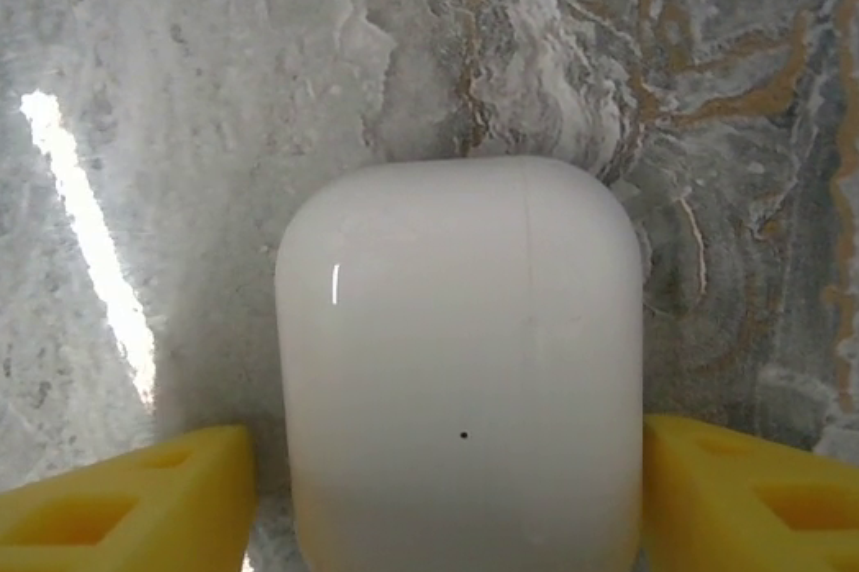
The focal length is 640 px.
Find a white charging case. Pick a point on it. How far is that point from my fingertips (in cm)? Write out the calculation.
Where the fingertips would meet: pixel (442, 449), depth ≈ 9.3 cm
White charging case: pixel (459, 295), depth ≈ 7.1 cm
Forward = object depth - fingertip depth = 7.1 - 9.3 = -2.2 cm
Right of the fingertips ≈ 0.2 cm
Down from the fingertips ≈ -2.6 cm
Straight-line distance = √(forward² + right² + down²) = √((-2.2)² + 0.2² + (-2.6)²) = 3.4 cm
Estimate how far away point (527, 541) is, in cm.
7.5
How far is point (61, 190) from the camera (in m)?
0.09
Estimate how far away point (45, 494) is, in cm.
7.1
